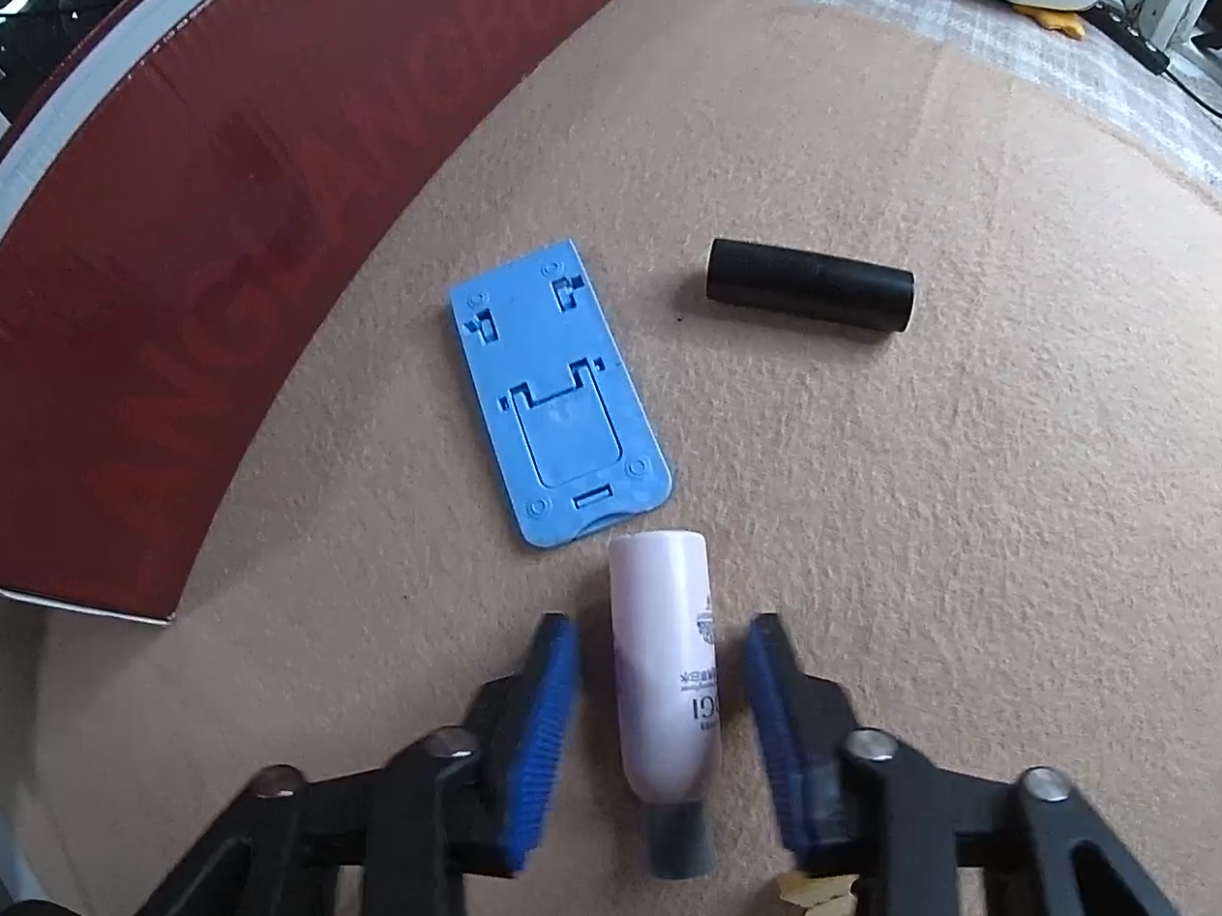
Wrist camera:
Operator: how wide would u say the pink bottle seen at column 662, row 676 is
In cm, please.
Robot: 2
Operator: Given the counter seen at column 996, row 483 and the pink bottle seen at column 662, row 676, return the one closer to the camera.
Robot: pink bottle
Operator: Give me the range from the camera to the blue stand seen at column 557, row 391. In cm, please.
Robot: 14
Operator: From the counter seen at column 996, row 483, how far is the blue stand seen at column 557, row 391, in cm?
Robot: 11
